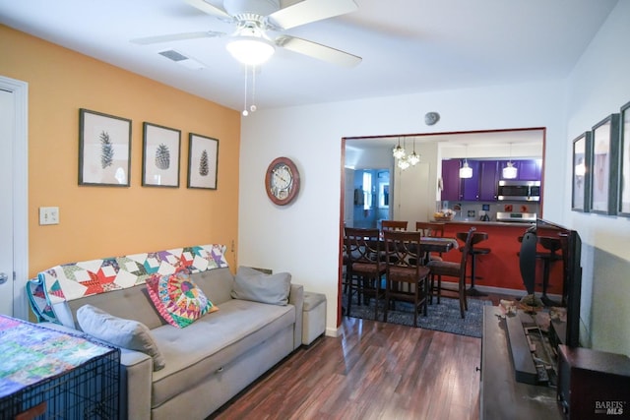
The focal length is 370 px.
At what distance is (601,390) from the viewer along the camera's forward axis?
1210 mm

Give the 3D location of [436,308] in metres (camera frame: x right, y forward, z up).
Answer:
(1.56, 4.73, -1.26)

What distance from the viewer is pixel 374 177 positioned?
9031 mm

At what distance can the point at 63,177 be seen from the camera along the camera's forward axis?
2545 mm

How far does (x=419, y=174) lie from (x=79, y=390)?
242 inches

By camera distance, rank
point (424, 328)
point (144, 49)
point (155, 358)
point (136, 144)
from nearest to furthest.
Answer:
point (155, 358) → point (144, 49) → point (136, 144) → point (424, 328)

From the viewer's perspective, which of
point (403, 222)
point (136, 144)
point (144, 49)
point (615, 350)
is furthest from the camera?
point (403, 222)

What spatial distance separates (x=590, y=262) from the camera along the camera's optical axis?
2.00 m

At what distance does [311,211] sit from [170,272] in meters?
1.51

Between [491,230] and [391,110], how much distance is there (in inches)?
126

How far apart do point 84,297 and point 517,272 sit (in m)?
5.49

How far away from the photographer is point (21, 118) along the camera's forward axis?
2.30m

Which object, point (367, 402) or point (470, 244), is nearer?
point (367, 402)

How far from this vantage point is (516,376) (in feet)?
5.27

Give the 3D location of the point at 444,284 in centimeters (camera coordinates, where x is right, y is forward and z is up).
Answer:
(205, 585, -119)

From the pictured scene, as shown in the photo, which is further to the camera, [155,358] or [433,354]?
[433,354]

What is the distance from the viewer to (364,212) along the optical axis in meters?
8.65

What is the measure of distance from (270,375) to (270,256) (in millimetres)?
1453

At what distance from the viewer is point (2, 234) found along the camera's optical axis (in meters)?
2.24

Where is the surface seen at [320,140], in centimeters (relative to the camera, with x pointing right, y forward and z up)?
(6, 385, 73)

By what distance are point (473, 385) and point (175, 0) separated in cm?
322

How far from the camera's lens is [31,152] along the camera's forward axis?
7.75 feet

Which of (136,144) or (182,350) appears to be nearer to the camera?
(182,350)
